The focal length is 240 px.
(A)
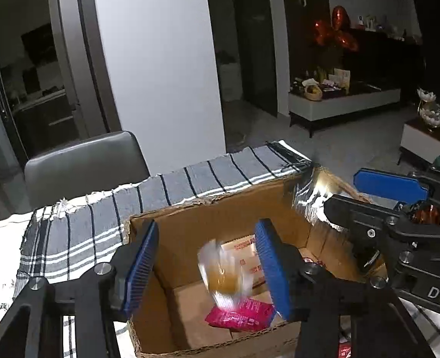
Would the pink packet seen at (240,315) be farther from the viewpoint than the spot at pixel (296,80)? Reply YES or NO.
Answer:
NO
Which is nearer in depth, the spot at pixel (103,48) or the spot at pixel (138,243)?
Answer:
Pretty sure it's the spot at pixel (138,243).
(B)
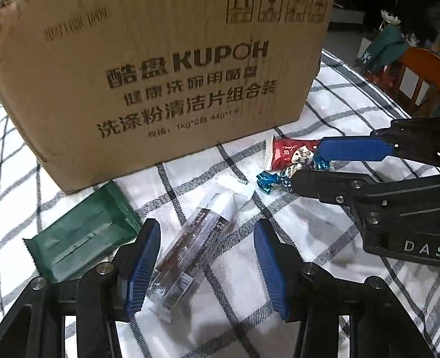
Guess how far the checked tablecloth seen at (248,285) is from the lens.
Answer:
Maybe 5.6 inches.
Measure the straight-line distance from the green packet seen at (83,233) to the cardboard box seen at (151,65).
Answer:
My estimate is 4.7 inches.
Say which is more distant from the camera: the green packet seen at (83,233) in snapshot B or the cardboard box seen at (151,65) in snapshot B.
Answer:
The farther one is the green packet.
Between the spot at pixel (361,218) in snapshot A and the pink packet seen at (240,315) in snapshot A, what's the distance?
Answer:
Around 8.0 inches.
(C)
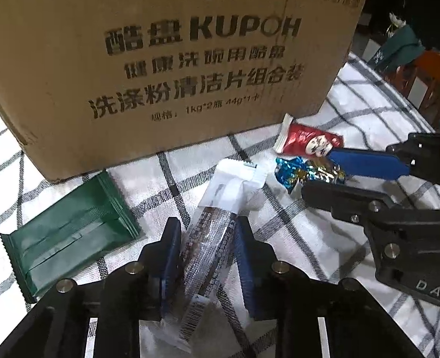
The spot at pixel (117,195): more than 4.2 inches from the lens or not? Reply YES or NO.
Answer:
YES
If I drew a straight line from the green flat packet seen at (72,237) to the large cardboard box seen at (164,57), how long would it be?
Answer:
Around 4.3 inches.
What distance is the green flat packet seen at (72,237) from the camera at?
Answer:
Somewhere near 4.5 inches.
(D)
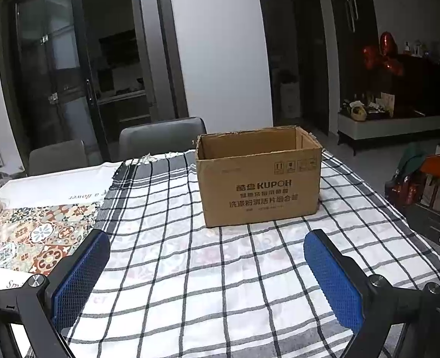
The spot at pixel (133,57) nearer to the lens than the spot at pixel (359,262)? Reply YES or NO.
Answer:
NO
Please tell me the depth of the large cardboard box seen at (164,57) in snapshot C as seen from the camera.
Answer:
3.8 inches or so.
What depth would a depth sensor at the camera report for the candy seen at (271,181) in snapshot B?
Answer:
It's about 6.7 inches away.
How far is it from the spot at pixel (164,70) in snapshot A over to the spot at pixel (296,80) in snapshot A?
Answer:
About 64.3 inches apart.
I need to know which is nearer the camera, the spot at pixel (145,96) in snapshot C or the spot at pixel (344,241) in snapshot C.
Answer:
The nearer one is the spot at pixel (145,96) in snapshot C.
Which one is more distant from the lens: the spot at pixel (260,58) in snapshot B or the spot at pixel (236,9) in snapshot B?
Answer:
I think the spot at pixel (260,58) in snapshot B.
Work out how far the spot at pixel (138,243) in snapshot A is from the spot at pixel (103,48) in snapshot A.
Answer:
Approximately 48.3 inches.
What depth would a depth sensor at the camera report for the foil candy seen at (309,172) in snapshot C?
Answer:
It's roughly 5.2 inches from the lens.
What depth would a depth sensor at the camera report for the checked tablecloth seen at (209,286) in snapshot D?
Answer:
The depth is 13.6 inches.
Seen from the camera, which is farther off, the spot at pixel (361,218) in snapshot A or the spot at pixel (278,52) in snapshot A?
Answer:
The spot at pixel (278,52) in snapshot A is further.
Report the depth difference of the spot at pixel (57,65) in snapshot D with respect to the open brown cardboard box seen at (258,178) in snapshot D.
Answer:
The gap is 36.9 inches.
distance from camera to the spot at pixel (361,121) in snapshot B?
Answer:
Roughly 9.5 inches from the viewpoint.
